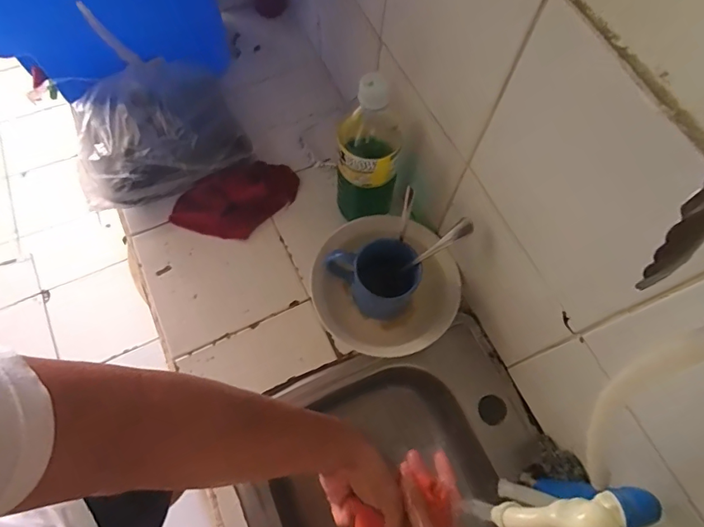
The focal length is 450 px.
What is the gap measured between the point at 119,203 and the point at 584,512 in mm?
630

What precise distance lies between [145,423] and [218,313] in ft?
0.971

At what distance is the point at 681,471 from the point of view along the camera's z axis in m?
0.374

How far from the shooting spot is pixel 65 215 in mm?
1771

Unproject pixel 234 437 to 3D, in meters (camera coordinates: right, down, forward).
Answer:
(-0.098, 0.145, 0.373)

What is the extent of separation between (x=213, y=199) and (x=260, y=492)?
39.3 centimetres

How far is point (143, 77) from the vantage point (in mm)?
645

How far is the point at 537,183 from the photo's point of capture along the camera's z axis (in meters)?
0.551

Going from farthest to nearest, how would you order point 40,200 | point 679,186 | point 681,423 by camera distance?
point 40,200
point 679,186
point 681,423

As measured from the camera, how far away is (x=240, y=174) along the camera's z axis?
0.652 m

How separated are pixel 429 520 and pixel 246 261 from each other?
398 mm

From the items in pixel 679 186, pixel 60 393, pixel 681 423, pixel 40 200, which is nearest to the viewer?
pixel 60 393

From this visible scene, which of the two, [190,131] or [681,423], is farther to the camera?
[190,131]

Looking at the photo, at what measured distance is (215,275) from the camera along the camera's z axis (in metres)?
0.634

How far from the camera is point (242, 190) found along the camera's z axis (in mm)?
641

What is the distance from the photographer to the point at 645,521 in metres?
0.339

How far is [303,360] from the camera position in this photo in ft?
1.941

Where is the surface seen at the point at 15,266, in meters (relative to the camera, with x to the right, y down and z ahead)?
(-1.082, 0.009, 1.428)

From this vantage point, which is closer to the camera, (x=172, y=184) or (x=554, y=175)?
(x=554, y=175)

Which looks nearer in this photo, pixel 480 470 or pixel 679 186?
pixel 679 186

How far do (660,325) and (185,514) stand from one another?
46.68 inches

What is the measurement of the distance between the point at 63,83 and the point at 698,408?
0.880 meters

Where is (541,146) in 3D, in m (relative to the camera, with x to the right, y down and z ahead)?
(0.225, -0.139, 0.538)
